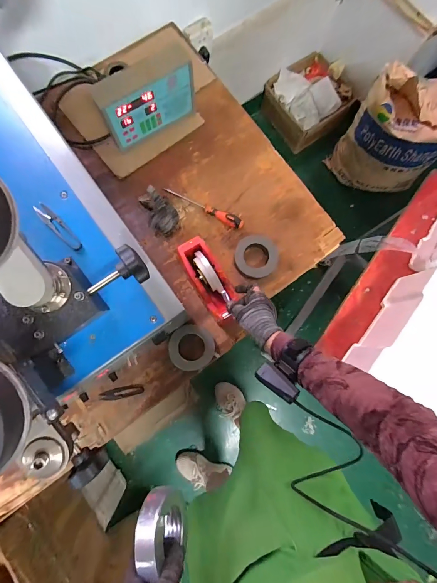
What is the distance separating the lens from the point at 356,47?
1.193 meters

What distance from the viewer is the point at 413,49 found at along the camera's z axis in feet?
3.387

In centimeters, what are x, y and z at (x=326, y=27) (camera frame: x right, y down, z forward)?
(46.0, -112.4, 121.9)

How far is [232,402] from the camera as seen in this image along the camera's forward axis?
1190mm

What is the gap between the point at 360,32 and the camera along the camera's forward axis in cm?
115.4

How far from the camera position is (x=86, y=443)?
2.094ft

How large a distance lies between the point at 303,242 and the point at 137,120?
1.634 feet

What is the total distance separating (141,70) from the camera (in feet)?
2.091

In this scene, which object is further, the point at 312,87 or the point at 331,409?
the point at 312,87

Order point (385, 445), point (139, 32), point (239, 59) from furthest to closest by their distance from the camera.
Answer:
point (239, 59), point (139, 32), point (385, 445)

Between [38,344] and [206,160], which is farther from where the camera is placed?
[206,160]

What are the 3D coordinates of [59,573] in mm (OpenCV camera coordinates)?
(-390, 689, 699)

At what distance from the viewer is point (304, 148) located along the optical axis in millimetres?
1396

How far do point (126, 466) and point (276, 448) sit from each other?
3.046 ft

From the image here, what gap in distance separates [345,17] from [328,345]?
136.2 cm

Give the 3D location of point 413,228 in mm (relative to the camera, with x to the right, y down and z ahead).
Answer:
(492, -160, 721)

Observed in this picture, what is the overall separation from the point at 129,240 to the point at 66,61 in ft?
1.715

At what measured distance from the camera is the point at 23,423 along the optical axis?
298 millimetres

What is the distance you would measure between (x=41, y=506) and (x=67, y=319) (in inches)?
28.08

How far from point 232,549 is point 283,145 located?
1547 millimetres

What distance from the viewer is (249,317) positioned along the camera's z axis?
50.7 cm

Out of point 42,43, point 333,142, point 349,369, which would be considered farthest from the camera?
point 333,142

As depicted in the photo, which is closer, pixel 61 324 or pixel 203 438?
pixel 61 324
